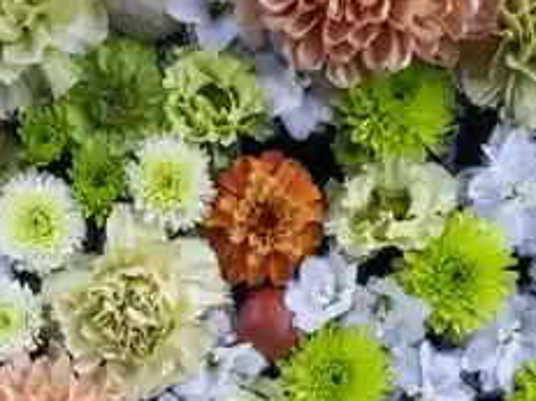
Operator: Depth reading at the white chrysanthemum located at [38, 223]?
Options: 901 millimeters | 1740 millimeters
Robot: 901 millimeters
